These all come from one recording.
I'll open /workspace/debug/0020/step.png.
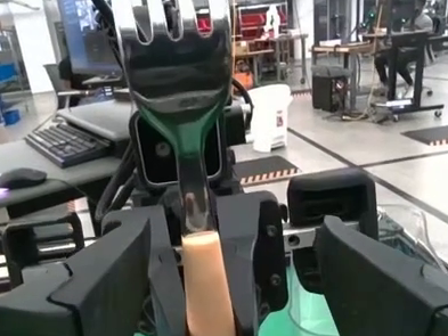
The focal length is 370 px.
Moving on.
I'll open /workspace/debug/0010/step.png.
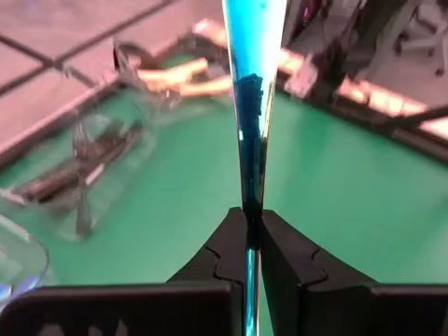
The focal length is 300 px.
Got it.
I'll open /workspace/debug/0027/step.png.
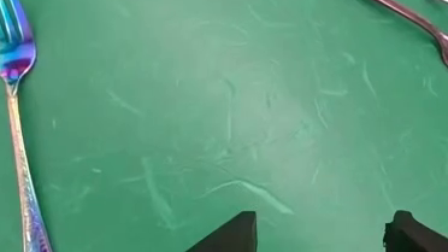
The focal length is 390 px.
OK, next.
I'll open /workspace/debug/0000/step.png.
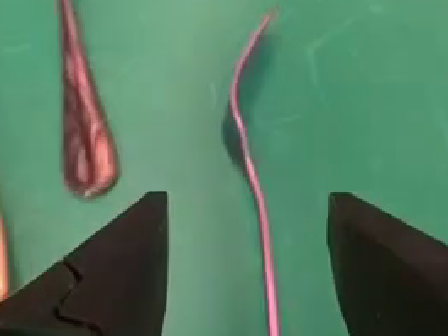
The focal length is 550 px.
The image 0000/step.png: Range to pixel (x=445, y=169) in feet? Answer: Roughly 0.6 ft.
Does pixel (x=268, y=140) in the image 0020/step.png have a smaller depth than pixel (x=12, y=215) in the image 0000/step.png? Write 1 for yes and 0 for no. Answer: 0
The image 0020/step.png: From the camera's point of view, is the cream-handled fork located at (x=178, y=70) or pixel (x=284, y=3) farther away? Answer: Pixel (x=284, y=3).
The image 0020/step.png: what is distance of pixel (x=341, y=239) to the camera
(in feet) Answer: Roughly 0.3 ft.
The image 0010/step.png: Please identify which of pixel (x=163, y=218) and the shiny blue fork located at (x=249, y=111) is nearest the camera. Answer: The shiny blue fork located at (x=249, y=111).
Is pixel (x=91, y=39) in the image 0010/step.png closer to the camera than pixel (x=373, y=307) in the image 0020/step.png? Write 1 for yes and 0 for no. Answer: 0
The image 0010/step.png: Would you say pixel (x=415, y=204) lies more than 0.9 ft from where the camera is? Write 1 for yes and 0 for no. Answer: 1
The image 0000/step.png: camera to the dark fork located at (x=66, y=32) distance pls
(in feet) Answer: Roughly 0.7 ft.
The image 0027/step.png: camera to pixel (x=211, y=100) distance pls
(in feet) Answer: Roughly 0.7 ft.
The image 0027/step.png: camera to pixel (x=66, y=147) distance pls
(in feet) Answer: Roughly 0.7 ft.
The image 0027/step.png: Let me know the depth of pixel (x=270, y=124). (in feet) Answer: Roughly 0.7 ft.
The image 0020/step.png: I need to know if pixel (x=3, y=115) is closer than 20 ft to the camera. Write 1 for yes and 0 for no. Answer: 1
